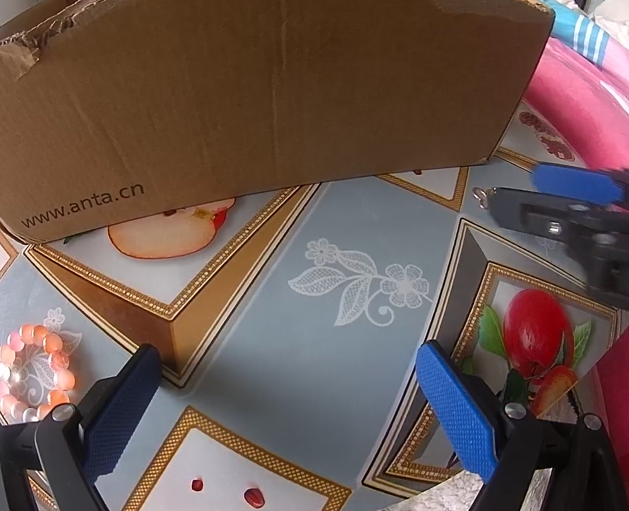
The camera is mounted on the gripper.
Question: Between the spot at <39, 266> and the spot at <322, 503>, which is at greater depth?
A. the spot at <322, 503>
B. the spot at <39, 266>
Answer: B

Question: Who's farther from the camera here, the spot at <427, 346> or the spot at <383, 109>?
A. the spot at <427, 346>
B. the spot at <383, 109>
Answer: B

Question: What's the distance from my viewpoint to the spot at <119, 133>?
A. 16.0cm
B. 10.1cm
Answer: B

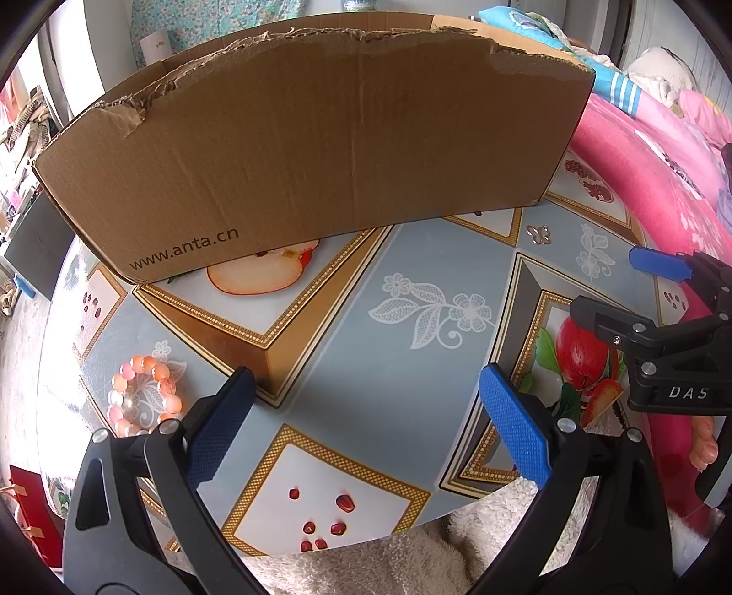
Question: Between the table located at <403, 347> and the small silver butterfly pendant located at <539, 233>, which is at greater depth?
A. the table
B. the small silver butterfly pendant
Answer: B

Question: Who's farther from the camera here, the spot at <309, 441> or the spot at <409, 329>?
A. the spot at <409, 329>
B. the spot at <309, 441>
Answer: A

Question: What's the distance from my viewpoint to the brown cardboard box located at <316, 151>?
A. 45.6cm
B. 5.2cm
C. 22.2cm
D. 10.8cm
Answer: D

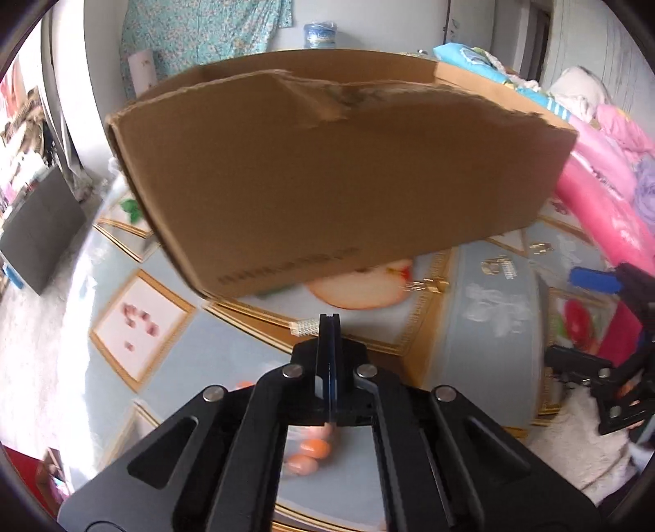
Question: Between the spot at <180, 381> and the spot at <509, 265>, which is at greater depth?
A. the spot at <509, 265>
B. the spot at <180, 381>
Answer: A

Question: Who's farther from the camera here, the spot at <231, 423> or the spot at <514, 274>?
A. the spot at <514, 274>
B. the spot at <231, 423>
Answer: A

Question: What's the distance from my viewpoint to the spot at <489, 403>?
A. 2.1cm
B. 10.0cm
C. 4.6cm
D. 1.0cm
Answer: B

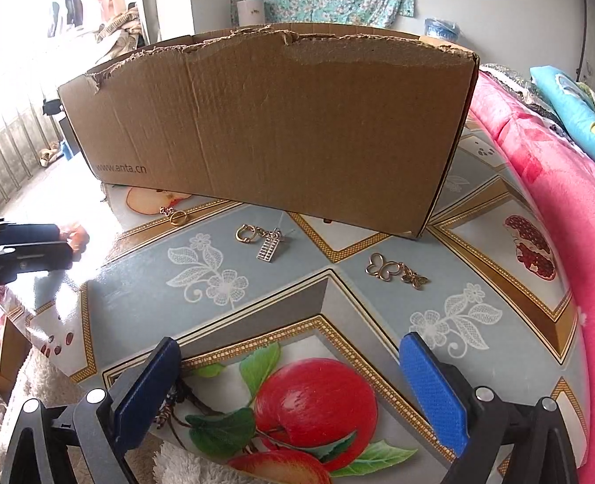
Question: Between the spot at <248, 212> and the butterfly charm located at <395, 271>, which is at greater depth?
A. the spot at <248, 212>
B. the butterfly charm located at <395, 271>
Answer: A

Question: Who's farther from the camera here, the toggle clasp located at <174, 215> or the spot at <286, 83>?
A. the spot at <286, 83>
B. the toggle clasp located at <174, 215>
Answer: B

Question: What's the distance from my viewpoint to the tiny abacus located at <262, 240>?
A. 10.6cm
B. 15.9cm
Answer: B

